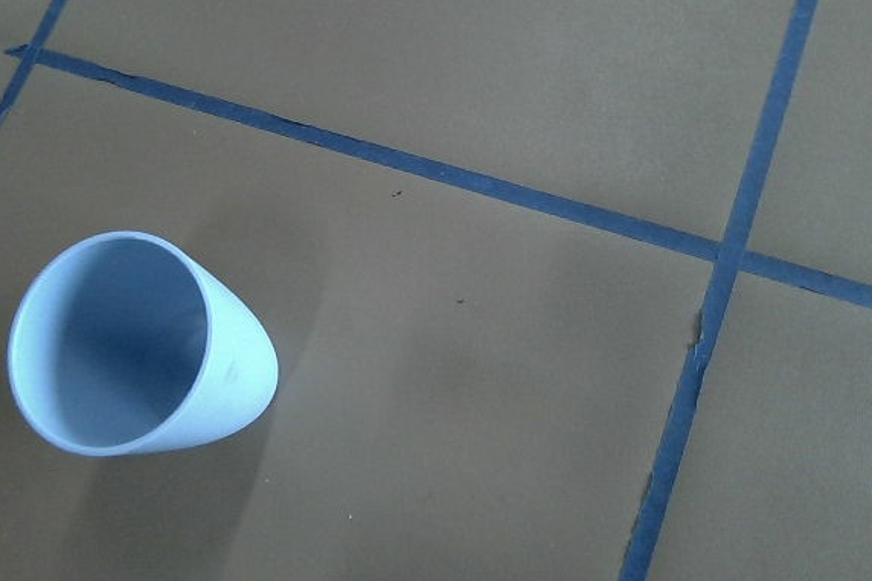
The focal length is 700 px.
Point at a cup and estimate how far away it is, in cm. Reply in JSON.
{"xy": [137, 356], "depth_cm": 32.0}
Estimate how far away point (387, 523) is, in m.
0.316
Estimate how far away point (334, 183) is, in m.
0.362
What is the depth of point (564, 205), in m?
0.339
